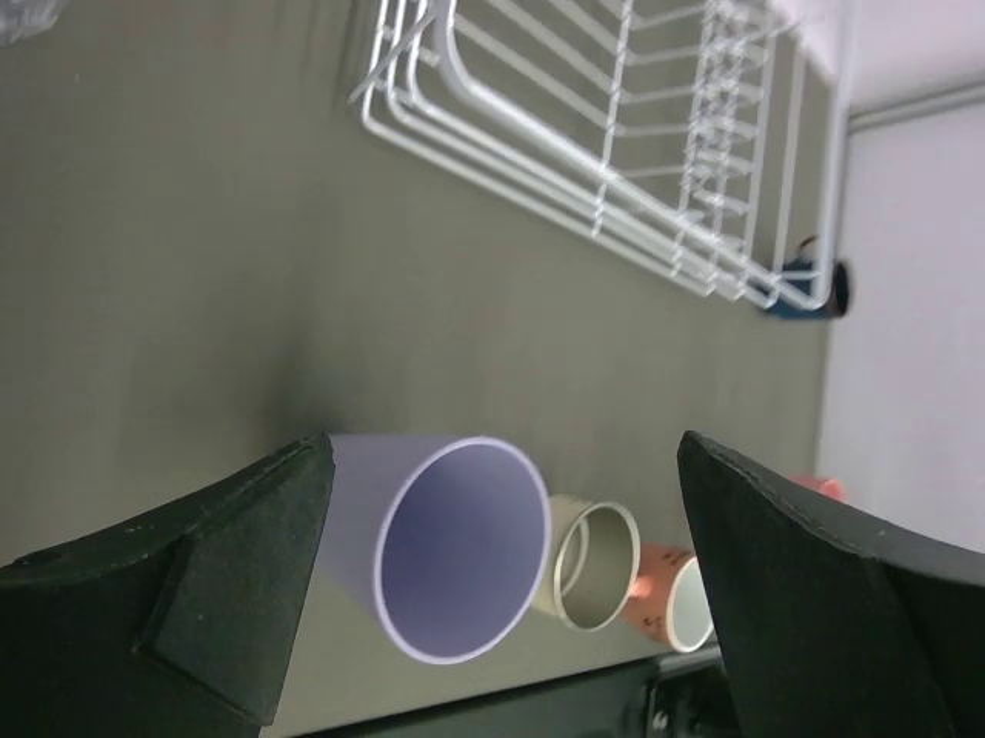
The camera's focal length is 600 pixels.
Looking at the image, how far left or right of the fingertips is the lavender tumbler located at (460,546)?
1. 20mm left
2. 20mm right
1
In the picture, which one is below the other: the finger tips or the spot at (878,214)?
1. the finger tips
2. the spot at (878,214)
1
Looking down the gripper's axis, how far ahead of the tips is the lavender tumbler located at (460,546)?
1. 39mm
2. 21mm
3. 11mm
1
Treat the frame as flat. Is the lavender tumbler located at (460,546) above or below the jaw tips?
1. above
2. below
2
